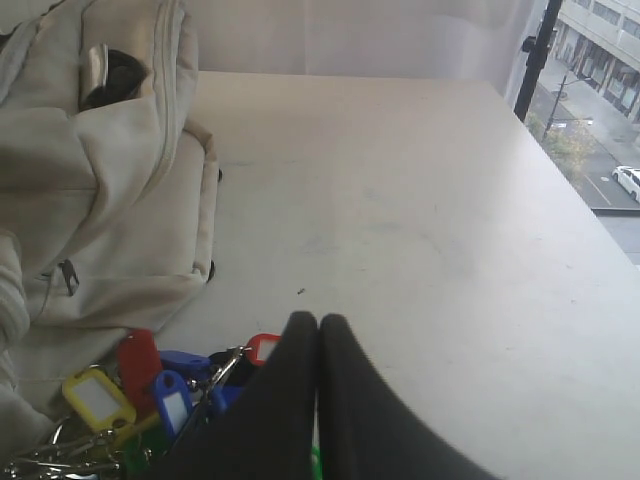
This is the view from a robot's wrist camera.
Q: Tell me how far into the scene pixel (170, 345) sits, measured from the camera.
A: Close to 0.312 m.
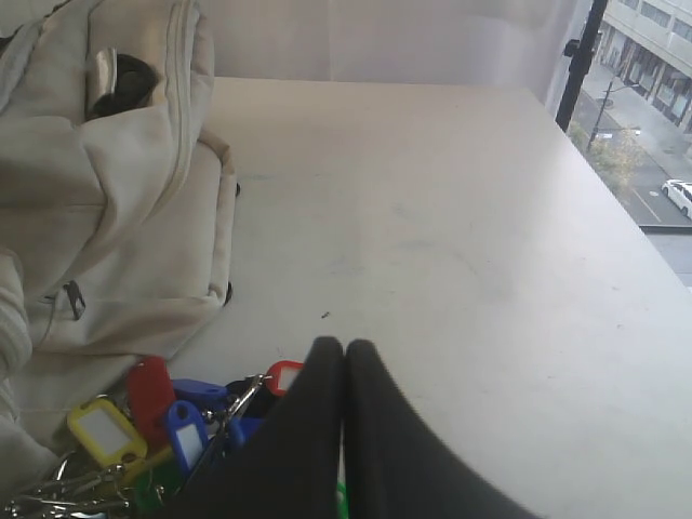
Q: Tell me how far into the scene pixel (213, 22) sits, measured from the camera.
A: Close to 0.712 m.
